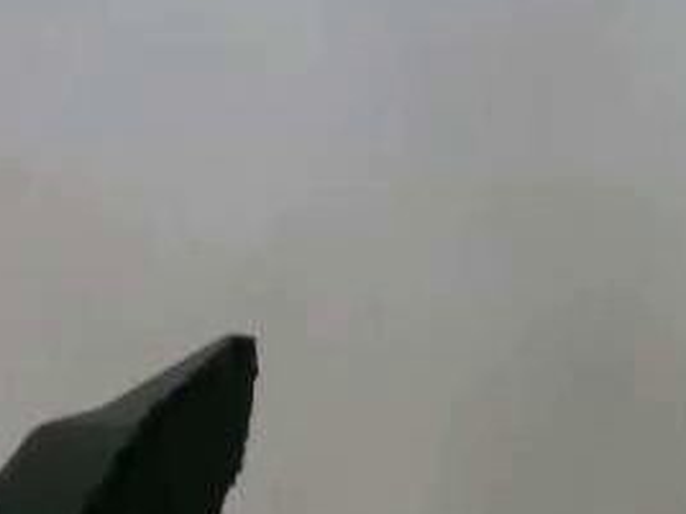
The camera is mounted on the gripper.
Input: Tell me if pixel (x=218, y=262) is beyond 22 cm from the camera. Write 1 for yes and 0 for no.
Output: 1
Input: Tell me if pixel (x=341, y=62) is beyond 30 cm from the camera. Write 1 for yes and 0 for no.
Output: 1
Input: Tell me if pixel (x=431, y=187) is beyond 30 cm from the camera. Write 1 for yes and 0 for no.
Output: 1
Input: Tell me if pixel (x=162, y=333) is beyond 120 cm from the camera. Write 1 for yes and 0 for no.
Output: 0
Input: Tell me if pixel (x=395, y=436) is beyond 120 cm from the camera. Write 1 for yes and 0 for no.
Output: 0
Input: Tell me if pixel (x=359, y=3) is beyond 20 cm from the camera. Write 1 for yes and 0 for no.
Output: 1
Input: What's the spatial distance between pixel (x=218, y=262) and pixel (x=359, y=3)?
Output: 14.5 cm
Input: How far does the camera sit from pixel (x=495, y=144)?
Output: 47.1 cm
